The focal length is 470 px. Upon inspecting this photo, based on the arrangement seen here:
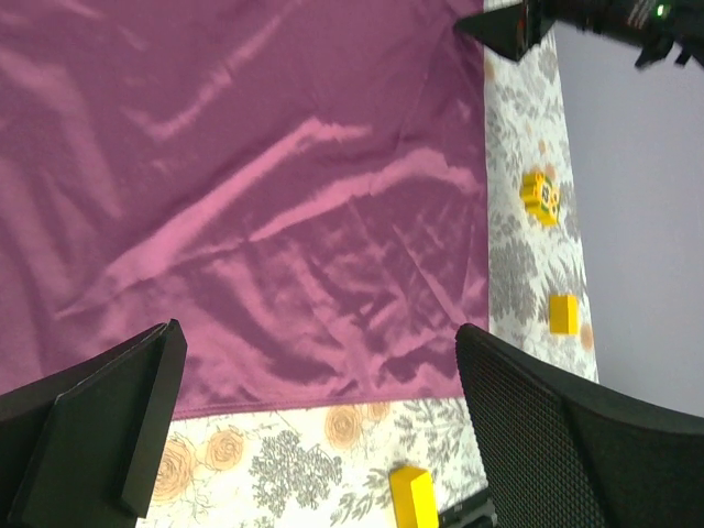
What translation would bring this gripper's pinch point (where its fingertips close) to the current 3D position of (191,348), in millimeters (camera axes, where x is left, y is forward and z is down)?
(94, 156, 35)

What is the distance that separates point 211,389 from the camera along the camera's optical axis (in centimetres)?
31.0

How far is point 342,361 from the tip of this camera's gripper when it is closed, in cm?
24.7

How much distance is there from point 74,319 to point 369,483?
0.266 m

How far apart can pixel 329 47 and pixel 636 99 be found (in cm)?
53.3

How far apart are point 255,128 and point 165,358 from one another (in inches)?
10.35

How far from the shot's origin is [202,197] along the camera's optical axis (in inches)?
12.65

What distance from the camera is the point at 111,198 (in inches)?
11.06

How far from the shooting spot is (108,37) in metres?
0.290

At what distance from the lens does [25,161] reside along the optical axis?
0.252 m

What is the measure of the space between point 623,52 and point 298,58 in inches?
22.78

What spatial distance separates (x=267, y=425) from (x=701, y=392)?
0.652 meters

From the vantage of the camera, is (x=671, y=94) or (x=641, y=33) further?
(x=671, y=94)

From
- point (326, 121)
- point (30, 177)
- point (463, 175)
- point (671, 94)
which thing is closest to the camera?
point (30, 177)

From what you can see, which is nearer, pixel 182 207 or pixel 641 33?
pixel 182 207

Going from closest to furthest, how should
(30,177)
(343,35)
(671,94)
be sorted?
1. (30,177)
2. (343,35)
3. (671,94)

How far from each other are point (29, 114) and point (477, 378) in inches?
10.86

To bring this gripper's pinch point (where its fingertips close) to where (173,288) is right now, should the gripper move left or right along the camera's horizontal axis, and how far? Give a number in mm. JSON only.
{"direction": "left", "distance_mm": 105}

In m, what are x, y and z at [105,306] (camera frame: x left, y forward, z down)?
(0.147, 0.271, 0.025)

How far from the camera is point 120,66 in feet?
0.962

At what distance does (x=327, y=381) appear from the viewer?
37.6 centimetres

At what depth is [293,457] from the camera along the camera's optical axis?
346 mm

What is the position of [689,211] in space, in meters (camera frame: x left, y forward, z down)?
(-0.468, 0.682, -0.072)

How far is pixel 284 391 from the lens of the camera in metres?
0.347

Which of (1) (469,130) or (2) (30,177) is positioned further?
(1) (469,130)

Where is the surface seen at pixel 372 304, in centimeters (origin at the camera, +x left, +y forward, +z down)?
(-1.7, 41.8, 3.5)

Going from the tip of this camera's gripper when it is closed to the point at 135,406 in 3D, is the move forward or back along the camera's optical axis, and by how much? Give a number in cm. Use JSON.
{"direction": "back", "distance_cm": 4.0}
